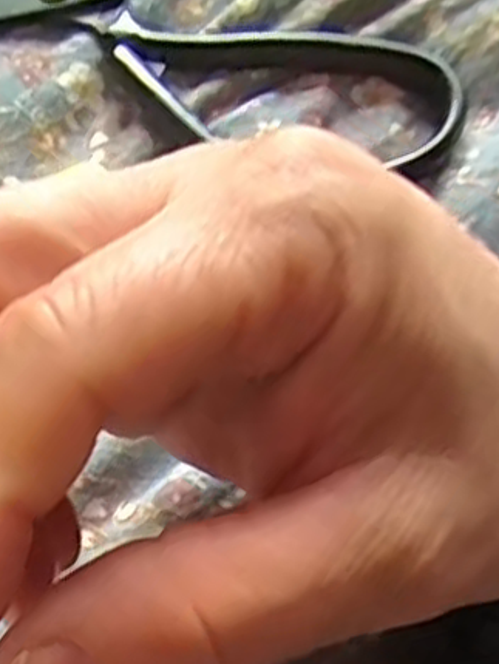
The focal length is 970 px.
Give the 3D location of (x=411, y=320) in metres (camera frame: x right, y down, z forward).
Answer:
(0.020, -0.001, 0.129)

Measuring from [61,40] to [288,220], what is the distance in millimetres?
165

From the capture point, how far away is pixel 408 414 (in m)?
0.132

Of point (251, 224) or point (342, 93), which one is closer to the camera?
point (251, 224)

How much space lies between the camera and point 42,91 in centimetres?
25.9

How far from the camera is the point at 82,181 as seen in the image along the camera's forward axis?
0.139 m

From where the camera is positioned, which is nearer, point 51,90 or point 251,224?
point 251,224

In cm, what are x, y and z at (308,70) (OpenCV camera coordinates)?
(1.4, -6.6, 26.1)

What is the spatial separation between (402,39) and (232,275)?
0.160 meters

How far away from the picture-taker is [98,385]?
4.52 inches

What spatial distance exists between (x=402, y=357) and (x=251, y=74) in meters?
0.151

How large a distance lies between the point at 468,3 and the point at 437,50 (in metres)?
0.015

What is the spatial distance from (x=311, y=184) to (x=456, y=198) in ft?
0.404

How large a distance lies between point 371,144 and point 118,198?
12.8 centimetres

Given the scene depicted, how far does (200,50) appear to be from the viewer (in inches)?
10.34

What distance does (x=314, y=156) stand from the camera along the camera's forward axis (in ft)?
0.427

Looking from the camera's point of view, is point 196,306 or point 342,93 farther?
point 342,93

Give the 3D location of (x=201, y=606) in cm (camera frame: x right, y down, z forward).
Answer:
(-0.6, 3.5, 12.1)

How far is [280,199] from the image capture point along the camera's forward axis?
12.6 centimetres

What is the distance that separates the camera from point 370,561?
129 mm

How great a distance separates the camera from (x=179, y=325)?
0.386ft
